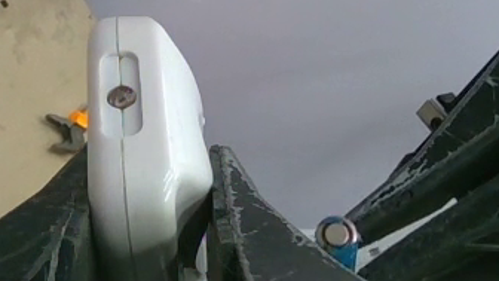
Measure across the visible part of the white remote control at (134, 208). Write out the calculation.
Physical span ≈ 1.9 cm
Endpoints: (91, 210), (203, 207)
Span in pixels = √((203 - 91)² + (210 - 207)²) = 112 px
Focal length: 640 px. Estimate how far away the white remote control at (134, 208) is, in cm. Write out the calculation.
Distance from the camera = focal length × physical span / span in pixels = 640 × 1.9 / 112 = 10.9 cm
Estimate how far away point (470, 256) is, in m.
0.192
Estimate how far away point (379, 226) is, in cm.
18.3
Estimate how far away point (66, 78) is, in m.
0.637
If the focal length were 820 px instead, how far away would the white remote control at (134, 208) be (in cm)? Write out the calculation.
Distance from the camera = focal length × physical span / span in pixels = 820 × 1.9 / 112 = 13.9 cm
